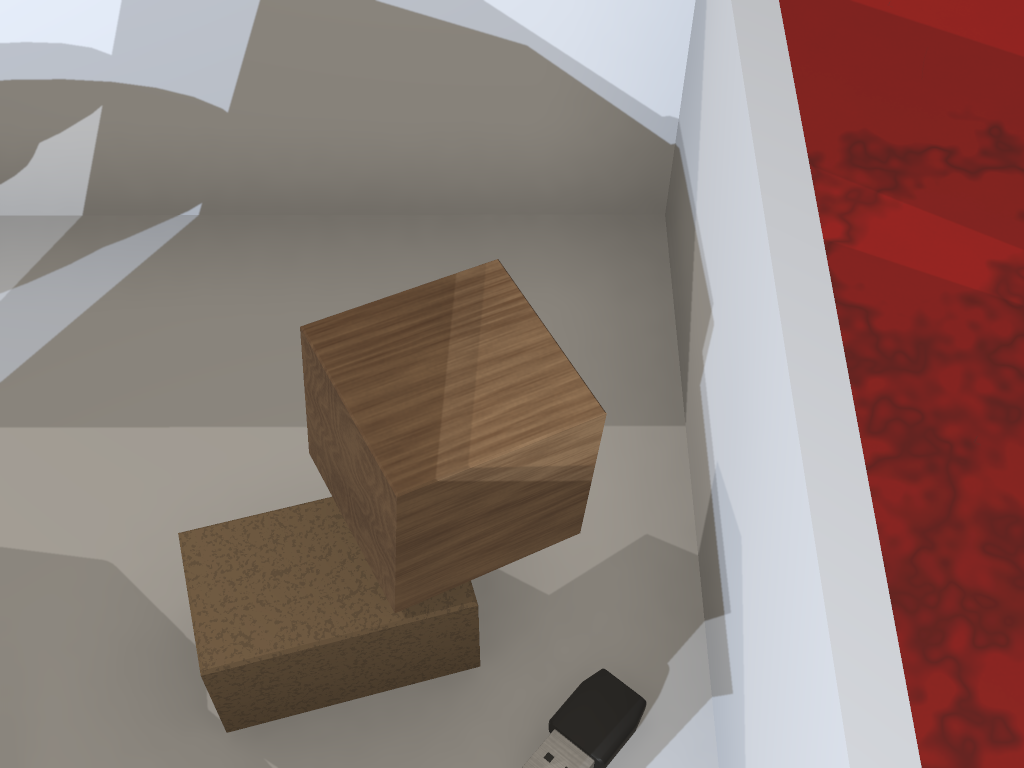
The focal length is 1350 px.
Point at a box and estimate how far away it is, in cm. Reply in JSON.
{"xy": [309, 618], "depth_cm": 30.0}
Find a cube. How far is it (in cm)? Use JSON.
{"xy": [449, 430], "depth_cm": 27.1}
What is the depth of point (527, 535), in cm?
30.1
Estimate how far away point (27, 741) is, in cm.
31.9
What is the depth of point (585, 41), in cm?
36.2
